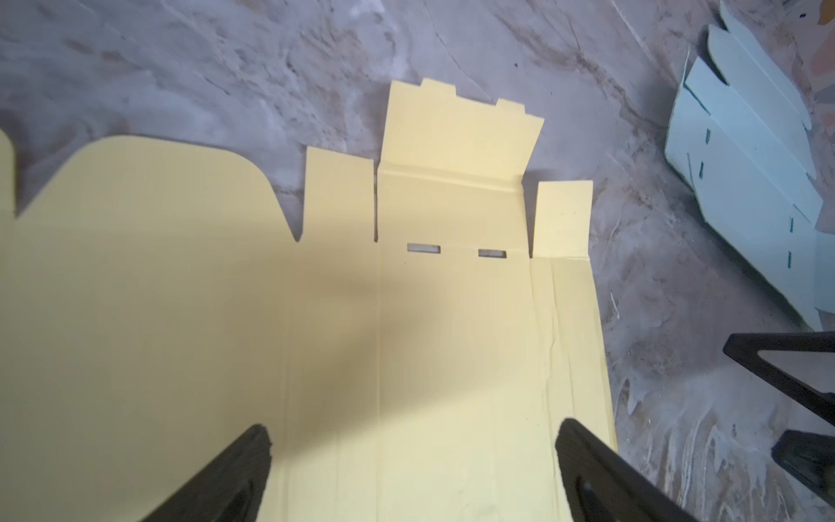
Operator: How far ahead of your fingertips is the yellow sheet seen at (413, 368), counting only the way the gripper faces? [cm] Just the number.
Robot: 5.6
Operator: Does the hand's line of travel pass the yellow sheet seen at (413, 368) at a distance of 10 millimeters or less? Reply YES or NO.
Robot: NO
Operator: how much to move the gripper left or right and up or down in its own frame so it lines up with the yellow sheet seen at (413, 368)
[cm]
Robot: right 0.2 and down 2.3
